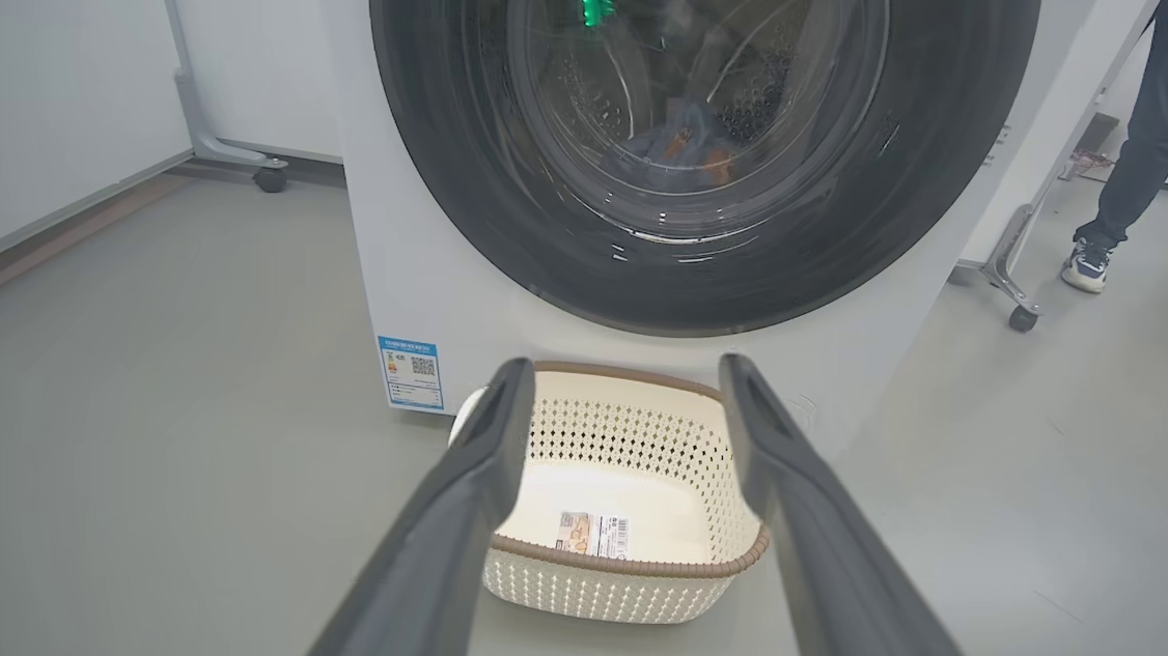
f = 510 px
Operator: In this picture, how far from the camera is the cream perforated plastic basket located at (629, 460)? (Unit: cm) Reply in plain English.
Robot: From where the picture was taken, the cream perforated plastic basket located at (629, 460) is about 56.9 centimeters away.
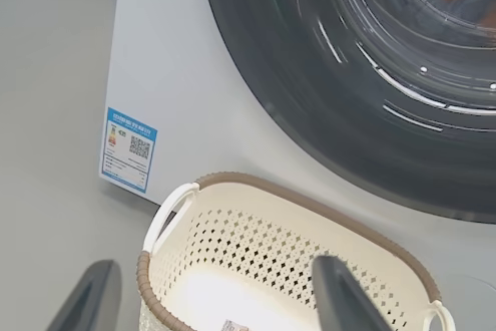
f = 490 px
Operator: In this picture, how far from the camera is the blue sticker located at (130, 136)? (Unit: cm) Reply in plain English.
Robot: From where the picture was taken, the blue sticker located at (130, 136) is about 54.5 centimeters away.
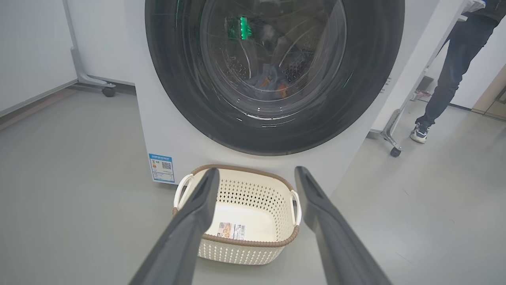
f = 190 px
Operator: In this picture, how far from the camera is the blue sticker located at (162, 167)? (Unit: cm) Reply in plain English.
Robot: From where the picture was taken, the blue sticker located at (162, 167) is about 53.2 centimeters away.
